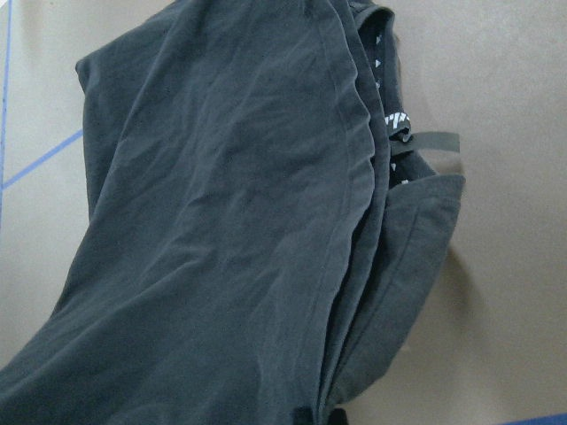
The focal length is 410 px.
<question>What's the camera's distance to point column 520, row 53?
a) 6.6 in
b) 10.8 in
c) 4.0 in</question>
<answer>b</answer>
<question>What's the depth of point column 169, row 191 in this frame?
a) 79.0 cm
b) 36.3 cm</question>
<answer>b</answer>
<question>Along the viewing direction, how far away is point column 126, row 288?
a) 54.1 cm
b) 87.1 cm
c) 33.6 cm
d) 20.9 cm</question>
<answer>c</answer>
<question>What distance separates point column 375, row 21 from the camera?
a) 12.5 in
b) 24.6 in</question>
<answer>a</answer>
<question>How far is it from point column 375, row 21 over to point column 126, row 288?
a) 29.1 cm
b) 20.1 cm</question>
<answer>a</answer>
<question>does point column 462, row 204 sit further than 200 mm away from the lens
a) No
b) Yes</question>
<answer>b</answer>
